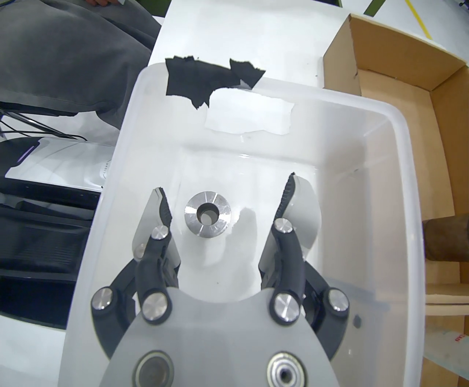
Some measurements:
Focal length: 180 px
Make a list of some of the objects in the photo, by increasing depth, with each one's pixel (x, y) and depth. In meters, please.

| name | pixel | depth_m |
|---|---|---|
| black tape | [195, 80] | 0.125 |
| metal ring | [214, 202] | 0.146 |
| translucent plastic bin | [355, 152] | 0.159 |

